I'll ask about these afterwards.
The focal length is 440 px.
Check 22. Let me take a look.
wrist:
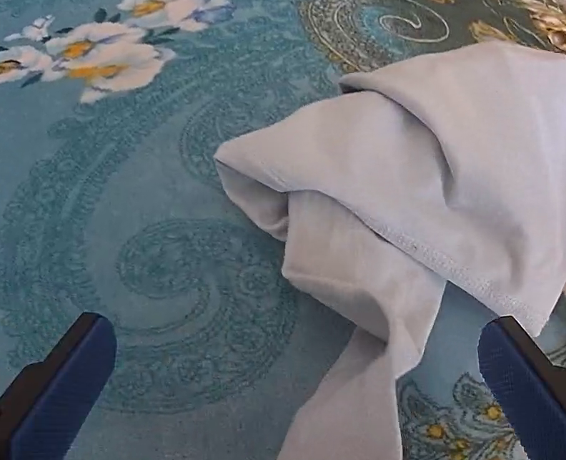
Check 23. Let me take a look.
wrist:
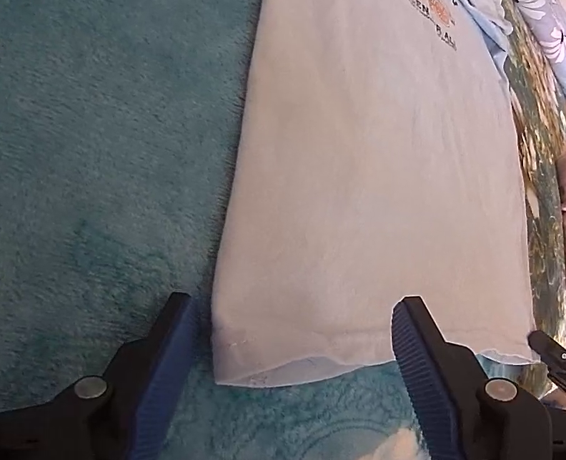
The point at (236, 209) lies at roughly 0.145 metres from the camera.
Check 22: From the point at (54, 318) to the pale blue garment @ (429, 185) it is 0.186 metres.
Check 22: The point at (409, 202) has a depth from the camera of 0.187 metres.
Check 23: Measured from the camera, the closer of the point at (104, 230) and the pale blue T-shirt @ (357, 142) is the point at (104, 230).
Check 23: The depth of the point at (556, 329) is 0.479 metres.
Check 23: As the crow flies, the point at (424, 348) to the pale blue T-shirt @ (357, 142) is 0.123 metres.
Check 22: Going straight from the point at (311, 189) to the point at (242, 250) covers 0.052 metres.
